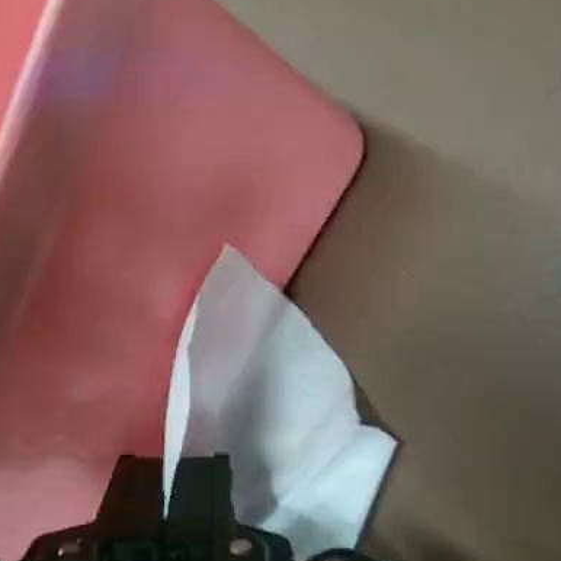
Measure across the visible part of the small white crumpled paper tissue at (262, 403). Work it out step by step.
True span ~ 6.1 cm
Edge pixels: (174, 364), (388, 459)
Span in the image = sqrt((388 - 174)**2 + (459 - 364)**2) = 234 px
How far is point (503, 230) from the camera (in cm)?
13.2
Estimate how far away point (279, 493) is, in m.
0.163
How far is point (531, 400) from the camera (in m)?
0.124
